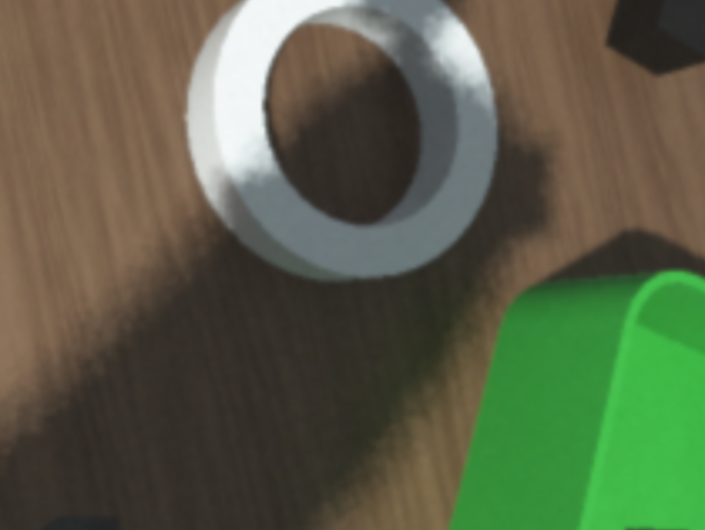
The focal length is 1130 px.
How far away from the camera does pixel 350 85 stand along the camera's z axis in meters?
0.405

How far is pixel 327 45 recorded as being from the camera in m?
0.401

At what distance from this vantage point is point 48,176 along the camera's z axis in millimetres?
350

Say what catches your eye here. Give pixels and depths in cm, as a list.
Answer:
- block (666,18): 44.1 cm

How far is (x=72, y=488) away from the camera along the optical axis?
0.347 meters

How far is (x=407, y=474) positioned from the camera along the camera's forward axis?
40.5cm
